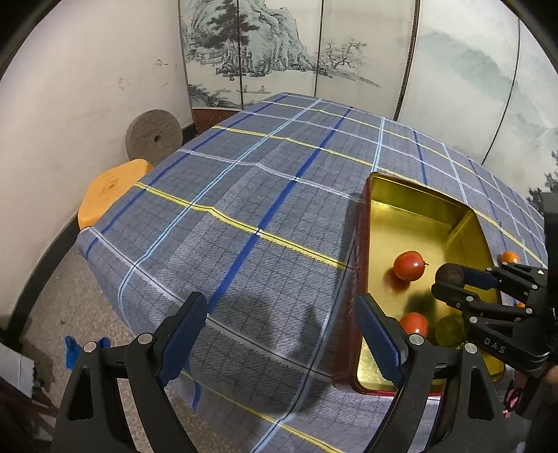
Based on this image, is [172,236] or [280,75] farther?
[280,75]

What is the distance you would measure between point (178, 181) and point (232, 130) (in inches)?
7.28

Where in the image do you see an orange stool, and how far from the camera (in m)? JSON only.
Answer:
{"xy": [107, 190], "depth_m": 0.537}

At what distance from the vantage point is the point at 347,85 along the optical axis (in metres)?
0.826

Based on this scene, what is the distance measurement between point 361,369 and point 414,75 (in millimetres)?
993

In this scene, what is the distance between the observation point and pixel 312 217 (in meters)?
0.252

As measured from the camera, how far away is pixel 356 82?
77.9 cm

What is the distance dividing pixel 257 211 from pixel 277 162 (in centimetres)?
11.0

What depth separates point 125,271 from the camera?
196 mm

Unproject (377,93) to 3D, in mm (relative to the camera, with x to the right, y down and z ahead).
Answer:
(446, -640, 735)

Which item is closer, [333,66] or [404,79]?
[404,79]

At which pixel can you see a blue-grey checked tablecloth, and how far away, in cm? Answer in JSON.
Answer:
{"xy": [262, 194], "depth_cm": 27.5}

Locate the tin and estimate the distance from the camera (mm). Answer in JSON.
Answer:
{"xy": [418, 212], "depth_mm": 256}

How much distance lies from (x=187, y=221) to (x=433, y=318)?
30.3cm

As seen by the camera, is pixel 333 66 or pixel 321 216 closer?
pixel 321 216

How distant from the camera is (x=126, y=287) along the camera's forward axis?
18.4cm

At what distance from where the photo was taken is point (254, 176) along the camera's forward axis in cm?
29.9

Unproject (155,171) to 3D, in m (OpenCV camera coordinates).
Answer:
(-0.211, -0.109, 0.312)

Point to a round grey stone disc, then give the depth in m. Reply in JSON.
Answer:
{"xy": [154, 138], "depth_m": 1.190}

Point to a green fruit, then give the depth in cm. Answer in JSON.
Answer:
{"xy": [449, 330], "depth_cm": 13.9}

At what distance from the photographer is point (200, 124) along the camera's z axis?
151.2 centimetres

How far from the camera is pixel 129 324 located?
175 millimetres
